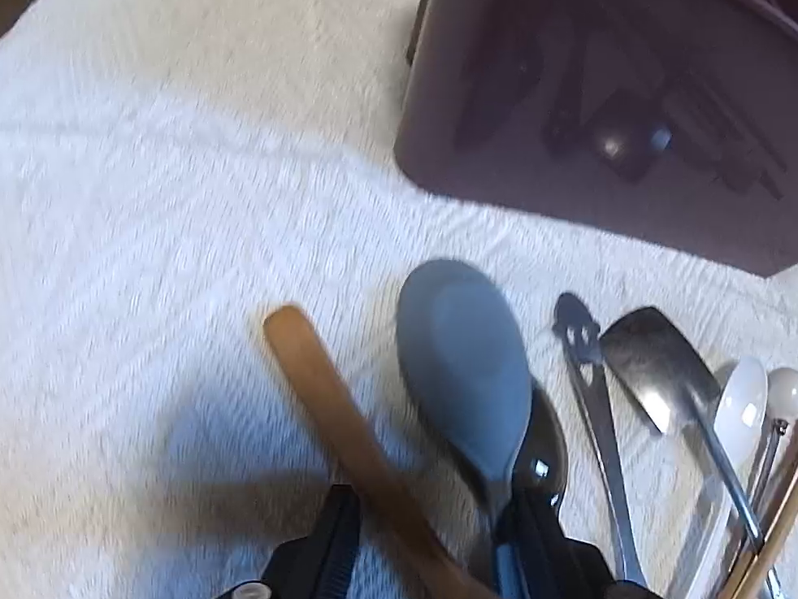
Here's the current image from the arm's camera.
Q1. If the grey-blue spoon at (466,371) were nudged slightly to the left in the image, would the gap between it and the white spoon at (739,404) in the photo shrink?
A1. no

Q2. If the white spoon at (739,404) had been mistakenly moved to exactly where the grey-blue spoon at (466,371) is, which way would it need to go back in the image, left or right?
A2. right

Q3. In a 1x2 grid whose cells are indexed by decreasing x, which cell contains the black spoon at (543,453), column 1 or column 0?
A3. column 0

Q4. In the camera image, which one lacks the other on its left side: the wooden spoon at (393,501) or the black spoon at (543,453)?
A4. the wooden spoon

